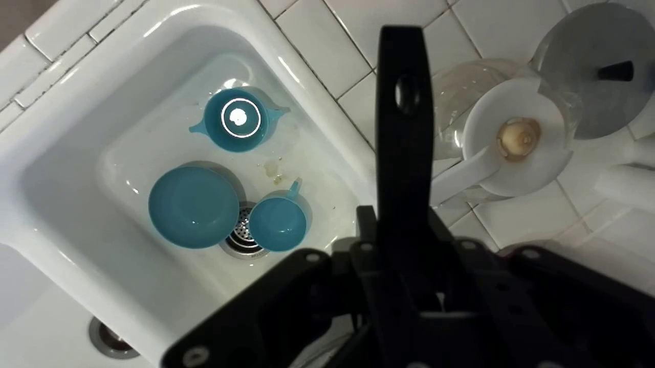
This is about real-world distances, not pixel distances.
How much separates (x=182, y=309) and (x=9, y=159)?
0.315 meters

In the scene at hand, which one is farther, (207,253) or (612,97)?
(207,253)

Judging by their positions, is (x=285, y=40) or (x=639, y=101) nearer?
(x=285, y=40)

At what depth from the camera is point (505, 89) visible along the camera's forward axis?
12.52 inches

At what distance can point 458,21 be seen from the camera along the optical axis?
0.438 metres

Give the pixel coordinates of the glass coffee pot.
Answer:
(511,133)

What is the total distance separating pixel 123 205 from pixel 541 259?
2.176 ft

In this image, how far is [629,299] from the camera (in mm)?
98

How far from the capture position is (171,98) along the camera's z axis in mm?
596

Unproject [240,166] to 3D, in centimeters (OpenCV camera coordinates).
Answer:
(-15.7, -3.4, 65.6)

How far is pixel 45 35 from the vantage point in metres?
0.402

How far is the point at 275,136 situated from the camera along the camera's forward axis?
0.643m

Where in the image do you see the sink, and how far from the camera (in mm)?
[307, 84], 439 mm

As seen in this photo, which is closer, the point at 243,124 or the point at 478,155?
the point at 478,155

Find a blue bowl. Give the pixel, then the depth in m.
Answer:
[194,207], 0.651 m

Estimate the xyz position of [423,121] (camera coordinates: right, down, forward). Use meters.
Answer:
(0.034, -0.023, 0.136)

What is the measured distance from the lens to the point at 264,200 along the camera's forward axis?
2.057 feet

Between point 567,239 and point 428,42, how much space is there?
1.092 ft

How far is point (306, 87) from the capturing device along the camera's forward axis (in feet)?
1.444

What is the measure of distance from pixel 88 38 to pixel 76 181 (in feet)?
0.820
